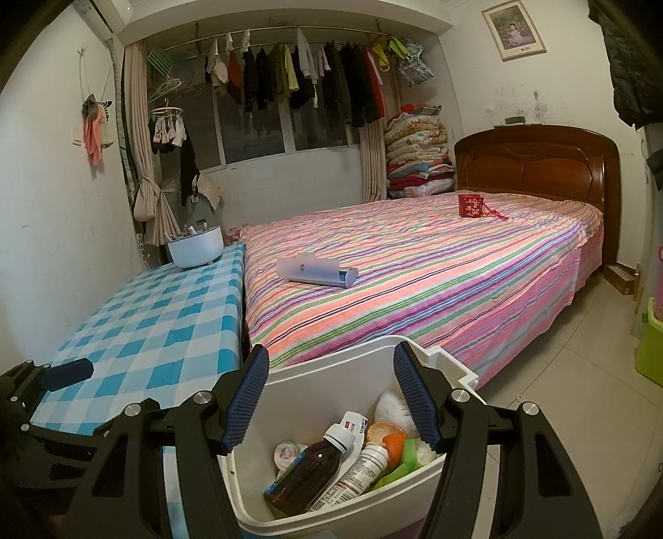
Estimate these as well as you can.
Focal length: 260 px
the bed located at (x=435, y=270) distance to camera:
46.5cm
the point at (x=371, y=142) distance to camera:
262.4cm
the brown bottle located at (x=308, y=473) distance to camera:
19.3cm
the white bin located at (x=323, y=382) distance to camera:
27.1cm
the point at (x=281, y=84) distance to camera:
178.6cm
the white bottle located at (x=356, y=477) distance to camera:
18.8cm
sensor-to-point at (x=201, y=358) distance:
30.8cm
the point at (x=185, y=93) camera distance:
183.4cm
